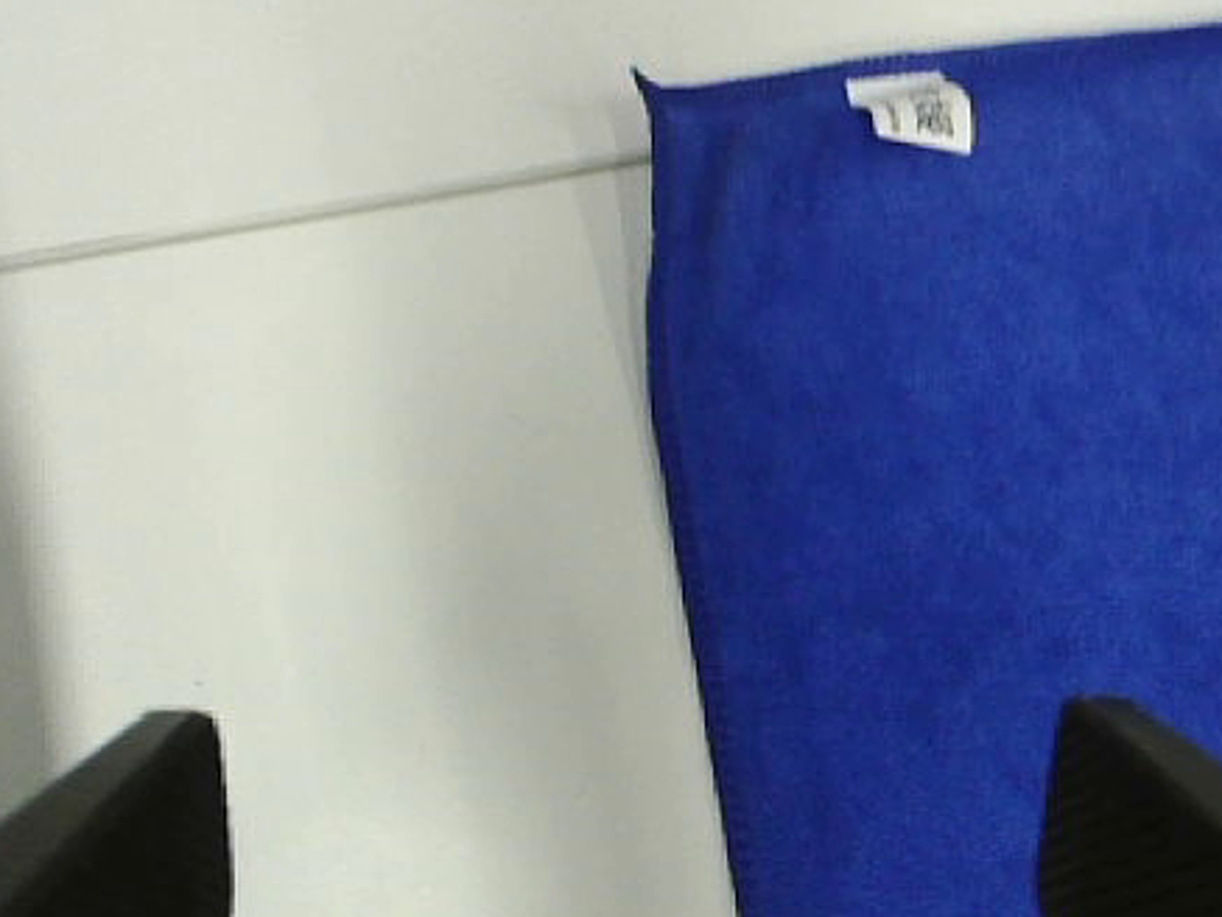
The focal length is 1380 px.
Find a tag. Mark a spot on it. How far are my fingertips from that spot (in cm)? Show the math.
Where the fingertips would meet: pixel (631, 804), depth ≈ 12.1 cm
Tag: pixel (921, 110), depth ≈ 35.9 cm
Forward = object depth - fingertip depth = 35.9 - 12.1 = 23.8 cm
Right of the fingertips ≈ 7.5 cm
Down from the fingertips ≈ -11.8 cm
Total distance = sqrt(forward^2 + right^2 + down^2) = sqrt(23.8^2 + 7.5^2 + (-11.8)^2) = 27.6 cm
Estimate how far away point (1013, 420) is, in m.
0.35
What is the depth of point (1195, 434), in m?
0.35
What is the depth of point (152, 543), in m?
0.33
